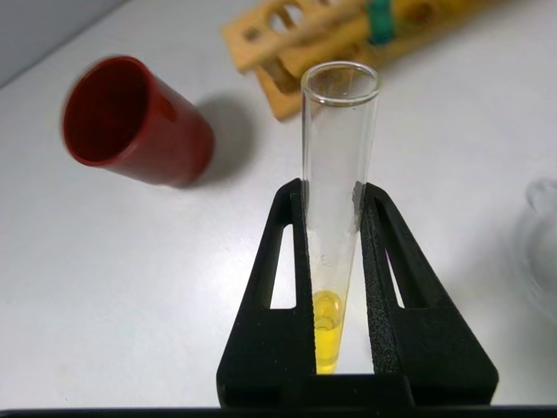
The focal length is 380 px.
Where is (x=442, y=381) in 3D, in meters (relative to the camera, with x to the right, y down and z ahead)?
(0.029, 0.030, 0.064)

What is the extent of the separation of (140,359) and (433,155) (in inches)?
11.52

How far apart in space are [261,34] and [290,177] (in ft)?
0.370

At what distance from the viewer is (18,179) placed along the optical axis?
423 millimetres

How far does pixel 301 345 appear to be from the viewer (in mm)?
75

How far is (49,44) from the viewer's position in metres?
0.433

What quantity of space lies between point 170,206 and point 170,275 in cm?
6.2

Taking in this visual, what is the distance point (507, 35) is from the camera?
266mm

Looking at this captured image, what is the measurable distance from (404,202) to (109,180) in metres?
0.279

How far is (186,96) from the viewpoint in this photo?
1.180ft

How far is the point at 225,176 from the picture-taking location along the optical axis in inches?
12.93

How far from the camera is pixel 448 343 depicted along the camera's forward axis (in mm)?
71

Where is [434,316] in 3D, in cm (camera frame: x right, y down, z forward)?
(3.3, 2.3, 7.7)

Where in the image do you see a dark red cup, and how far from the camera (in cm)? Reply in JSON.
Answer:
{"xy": [130, 121], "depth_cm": 32.5}

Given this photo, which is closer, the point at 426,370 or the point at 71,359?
the point at 426,370

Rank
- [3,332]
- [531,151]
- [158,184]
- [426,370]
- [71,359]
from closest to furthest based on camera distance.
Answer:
[426,370] < [531,151] < [158,184] < [71,359] < [3,332]

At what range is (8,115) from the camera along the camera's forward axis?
0.450 metres

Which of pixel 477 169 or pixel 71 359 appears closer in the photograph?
pixel 477 169
